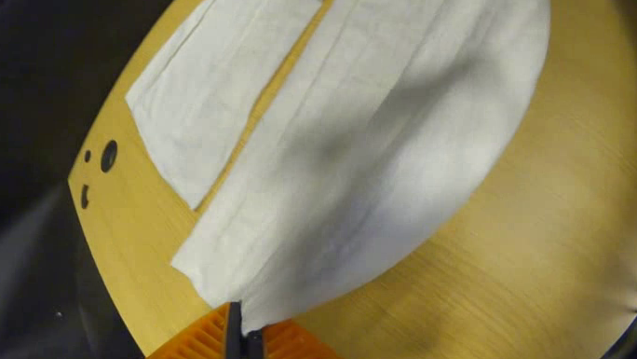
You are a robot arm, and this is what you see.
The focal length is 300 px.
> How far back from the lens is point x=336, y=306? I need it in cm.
18.2cm
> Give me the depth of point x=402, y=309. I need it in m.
0.163m
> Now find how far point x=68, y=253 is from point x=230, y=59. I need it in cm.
49.4cm
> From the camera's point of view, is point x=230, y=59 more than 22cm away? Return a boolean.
true
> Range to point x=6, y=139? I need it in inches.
9.8in
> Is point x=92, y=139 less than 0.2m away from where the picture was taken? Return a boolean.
false
